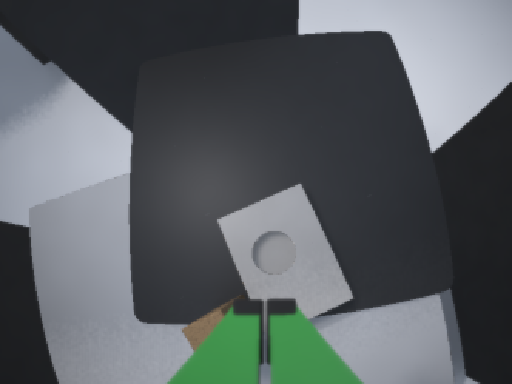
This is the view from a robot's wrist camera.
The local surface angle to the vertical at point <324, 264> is 90 deg.
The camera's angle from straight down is 14 deg.
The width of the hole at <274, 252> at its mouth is 47 mm.
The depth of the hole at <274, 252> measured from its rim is 13 mm.
